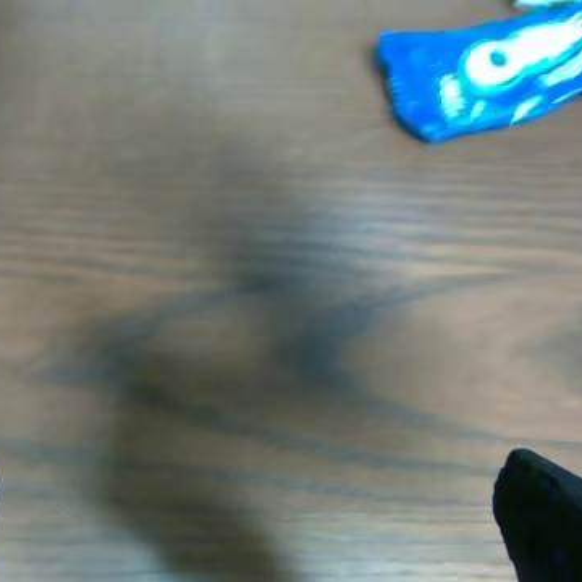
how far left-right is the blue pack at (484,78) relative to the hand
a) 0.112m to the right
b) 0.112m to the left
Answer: a
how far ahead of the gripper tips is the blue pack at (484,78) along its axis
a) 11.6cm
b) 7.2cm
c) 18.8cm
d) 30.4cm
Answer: c
